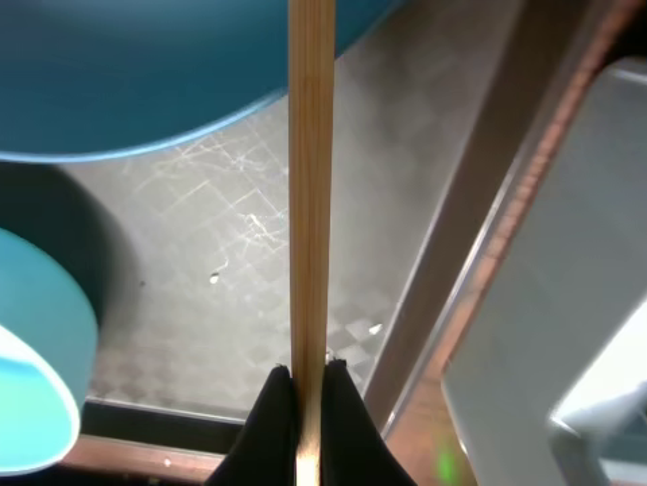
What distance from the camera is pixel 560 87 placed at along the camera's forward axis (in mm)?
128

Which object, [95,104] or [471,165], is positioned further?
[471,165]

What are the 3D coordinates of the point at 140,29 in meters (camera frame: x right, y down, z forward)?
(-0.047, -0.055, 0.110)

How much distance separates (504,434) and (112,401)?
19.5cm

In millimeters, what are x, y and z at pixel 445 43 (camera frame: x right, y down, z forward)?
(35, -57, 127)

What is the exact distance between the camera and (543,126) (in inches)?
5.28

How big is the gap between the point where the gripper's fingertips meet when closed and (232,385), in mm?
138

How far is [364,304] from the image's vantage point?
0.19 meters

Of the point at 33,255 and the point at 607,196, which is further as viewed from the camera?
the point at 33,255

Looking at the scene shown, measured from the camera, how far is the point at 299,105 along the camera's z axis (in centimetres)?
7.2

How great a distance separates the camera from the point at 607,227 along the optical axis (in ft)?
0.39

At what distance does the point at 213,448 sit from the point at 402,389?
113 millimetres

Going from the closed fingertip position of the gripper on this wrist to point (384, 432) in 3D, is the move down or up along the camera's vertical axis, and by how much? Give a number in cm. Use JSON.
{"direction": "down", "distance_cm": 5.9}

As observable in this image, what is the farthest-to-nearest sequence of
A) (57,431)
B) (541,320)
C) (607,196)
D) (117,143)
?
1. (57,431)
2. (541,320)
3. (607,196)
4. (117,143)

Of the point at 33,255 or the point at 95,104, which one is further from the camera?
the point at 33,255

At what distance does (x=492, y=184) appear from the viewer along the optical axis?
0.487 feet

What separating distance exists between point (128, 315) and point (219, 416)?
8.3 cm

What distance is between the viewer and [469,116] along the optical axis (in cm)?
13.9

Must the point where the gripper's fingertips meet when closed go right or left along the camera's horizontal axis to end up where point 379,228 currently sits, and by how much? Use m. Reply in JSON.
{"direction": "right", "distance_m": 0.027}

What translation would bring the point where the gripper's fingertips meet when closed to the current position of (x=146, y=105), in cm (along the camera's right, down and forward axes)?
(-3.5, -6.6, 0.3)

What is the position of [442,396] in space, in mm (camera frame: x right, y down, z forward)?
(59, 77, 223)

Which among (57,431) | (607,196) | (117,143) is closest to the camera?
(117,143)

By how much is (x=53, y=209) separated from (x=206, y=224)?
0.195 ft

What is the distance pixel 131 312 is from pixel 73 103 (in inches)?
4.52

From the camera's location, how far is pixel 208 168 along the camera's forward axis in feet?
0.49

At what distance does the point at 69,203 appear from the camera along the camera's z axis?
158 millimetres

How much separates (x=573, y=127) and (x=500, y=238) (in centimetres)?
4.3
